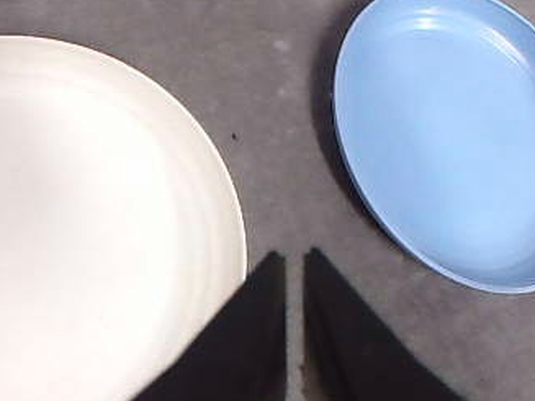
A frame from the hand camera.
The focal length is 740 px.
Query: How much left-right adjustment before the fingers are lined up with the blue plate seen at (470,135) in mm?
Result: Right 110 mm.
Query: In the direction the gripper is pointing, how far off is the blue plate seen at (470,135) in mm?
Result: 330 mm.
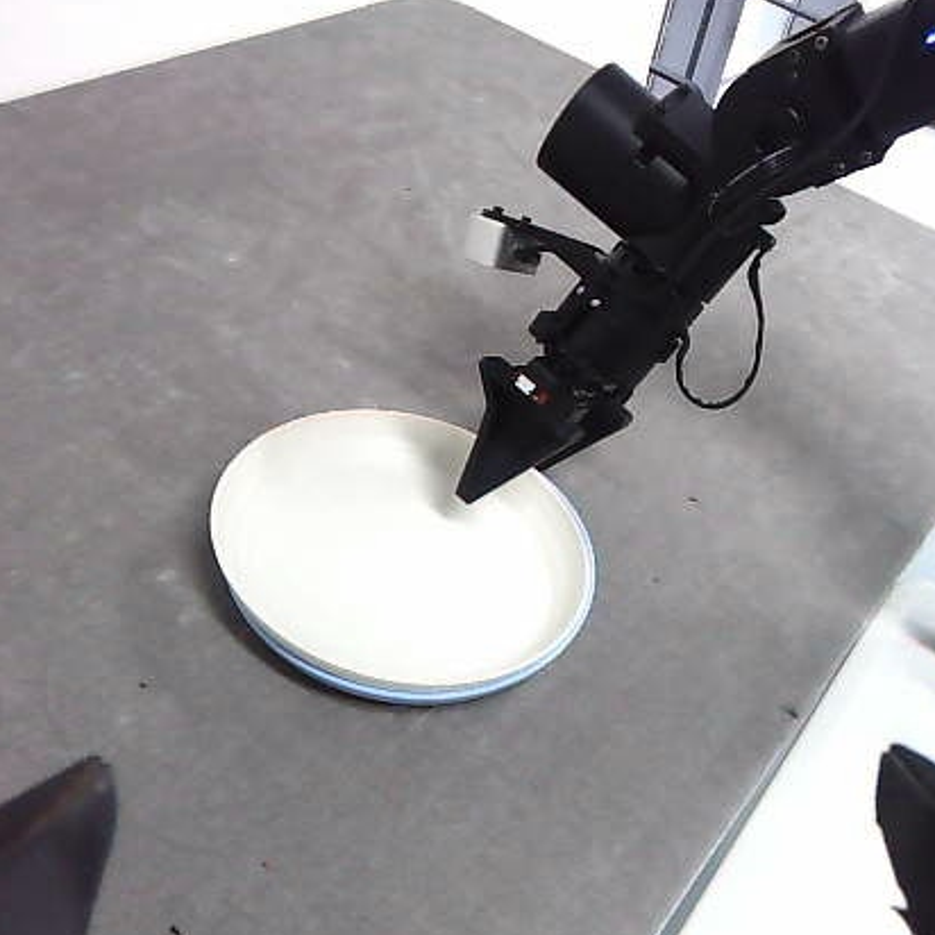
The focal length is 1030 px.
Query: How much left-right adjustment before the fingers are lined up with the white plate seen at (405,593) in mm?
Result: Left 52 mm.
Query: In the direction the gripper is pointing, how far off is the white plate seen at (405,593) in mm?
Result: 392 mm.
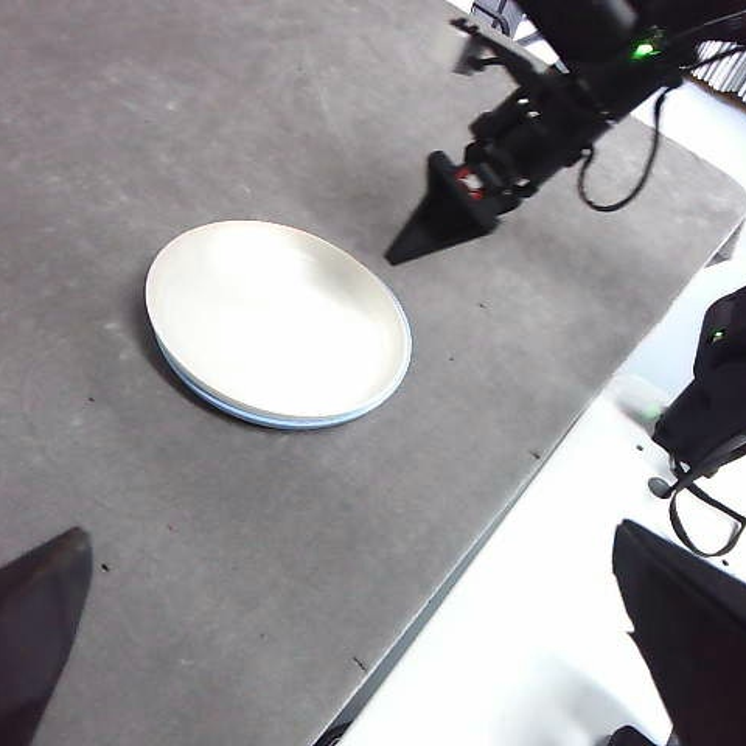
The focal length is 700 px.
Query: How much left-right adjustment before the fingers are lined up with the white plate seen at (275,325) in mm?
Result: Left 63 mm.
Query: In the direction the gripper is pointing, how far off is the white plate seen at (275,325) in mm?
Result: 423 mm.
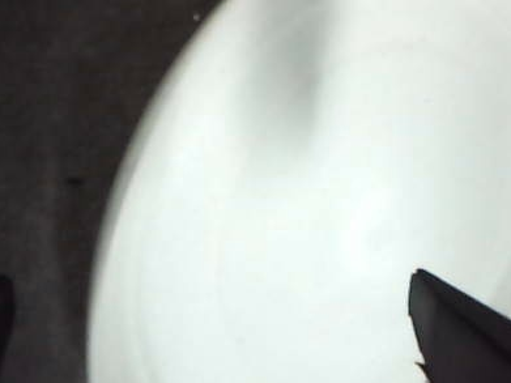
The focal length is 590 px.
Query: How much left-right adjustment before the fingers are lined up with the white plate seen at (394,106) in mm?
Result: Right 52 mm.
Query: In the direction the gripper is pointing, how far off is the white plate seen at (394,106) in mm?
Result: 63 mm.
